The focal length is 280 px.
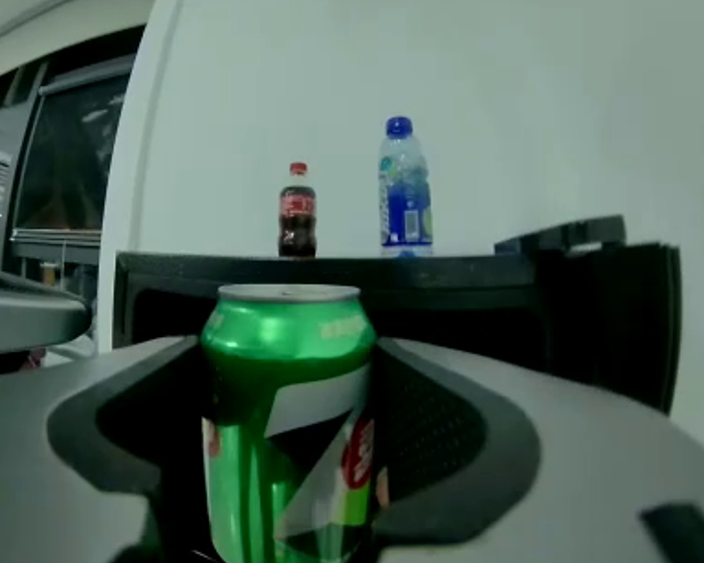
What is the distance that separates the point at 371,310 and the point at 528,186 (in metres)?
0.571

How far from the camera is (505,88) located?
0.541 metres

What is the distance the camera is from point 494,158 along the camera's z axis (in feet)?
1.996

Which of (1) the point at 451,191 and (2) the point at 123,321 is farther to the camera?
(1) the point at 451,191

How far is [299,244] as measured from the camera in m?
0.402

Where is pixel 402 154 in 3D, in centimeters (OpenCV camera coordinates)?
(7.4, -16.7, 35.4)

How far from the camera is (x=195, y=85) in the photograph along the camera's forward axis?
0.524 meters

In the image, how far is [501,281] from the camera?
0.165 m

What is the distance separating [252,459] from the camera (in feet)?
0.271

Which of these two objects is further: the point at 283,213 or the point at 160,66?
the point at 160,66

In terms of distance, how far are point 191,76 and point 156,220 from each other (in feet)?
1.370

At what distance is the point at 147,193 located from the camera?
1.755 feet

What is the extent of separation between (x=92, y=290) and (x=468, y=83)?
1411mm

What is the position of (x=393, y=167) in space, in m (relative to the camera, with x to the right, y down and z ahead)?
(0.060, -0.150, 0.356)

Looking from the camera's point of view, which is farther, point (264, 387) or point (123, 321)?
point (123, 321)

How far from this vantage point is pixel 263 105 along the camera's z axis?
54.8cm

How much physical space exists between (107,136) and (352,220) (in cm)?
106.8

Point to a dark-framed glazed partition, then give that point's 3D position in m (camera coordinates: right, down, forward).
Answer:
(54, 186), at (-1.257, -0.330, 0.709)
